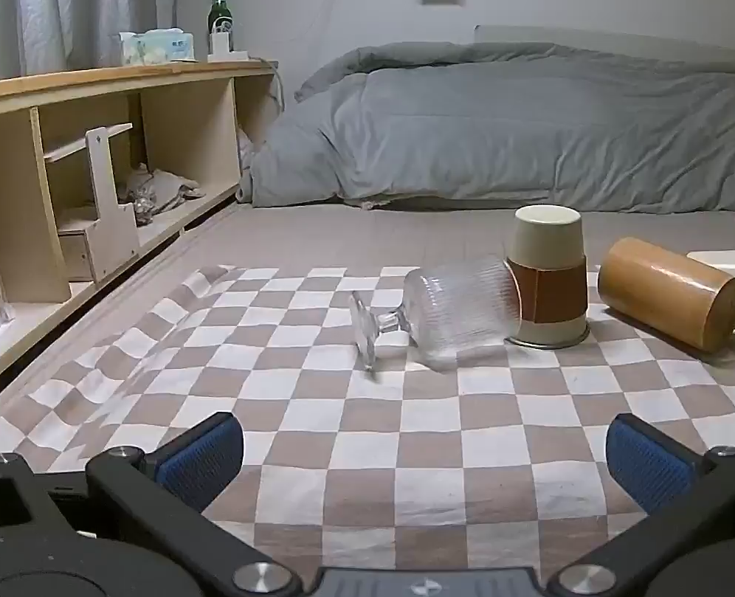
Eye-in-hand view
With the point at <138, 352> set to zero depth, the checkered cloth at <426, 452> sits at -0.20 meters.
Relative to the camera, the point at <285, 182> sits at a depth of 1.13 meters.
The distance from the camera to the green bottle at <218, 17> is 1.36 meters.
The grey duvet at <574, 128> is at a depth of 1.11 meters.
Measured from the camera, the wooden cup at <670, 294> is 0.40 meters away.
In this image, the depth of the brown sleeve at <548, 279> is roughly 0.42 meters.
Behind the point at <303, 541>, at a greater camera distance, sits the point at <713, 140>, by 0.80 meters.
